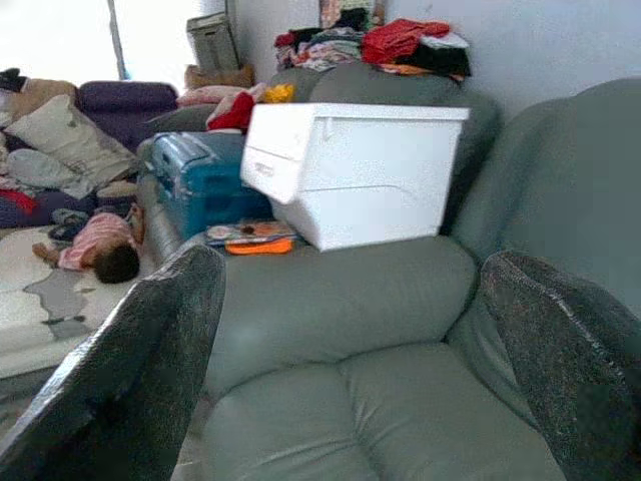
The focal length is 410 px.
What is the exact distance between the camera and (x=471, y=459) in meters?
0.582

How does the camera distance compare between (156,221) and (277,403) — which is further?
(156,221)

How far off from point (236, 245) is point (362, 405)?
37.6cm

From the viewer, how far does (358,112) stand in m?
0.750

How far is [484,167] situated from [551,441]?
0.912m

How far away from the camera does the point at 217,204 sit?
102.6cm

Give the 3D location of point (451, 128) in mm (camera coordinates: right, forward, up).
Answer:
(271, 857, 220)

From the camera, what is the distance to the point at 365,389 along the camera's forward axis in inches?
27.05

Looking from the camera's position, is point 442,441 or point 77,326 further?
point 77,326

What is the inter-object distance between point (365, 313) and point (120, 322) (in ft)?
2.309

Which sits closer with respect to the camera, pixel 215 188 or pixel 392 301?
pixel 392 301

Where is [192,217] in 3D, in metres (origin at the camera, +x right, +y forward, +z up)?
(-0.326, 1.026, 0.040)

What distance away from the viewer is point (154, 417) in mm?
64

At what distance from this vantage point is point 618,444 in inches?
2.44

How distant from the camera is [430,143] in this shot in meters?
0.845

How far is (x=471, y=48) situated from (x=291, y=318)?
0.939m

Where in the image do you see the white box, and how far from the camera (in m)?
[351,170], 0.781 m

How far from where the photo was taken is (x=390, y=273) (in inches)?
31.53
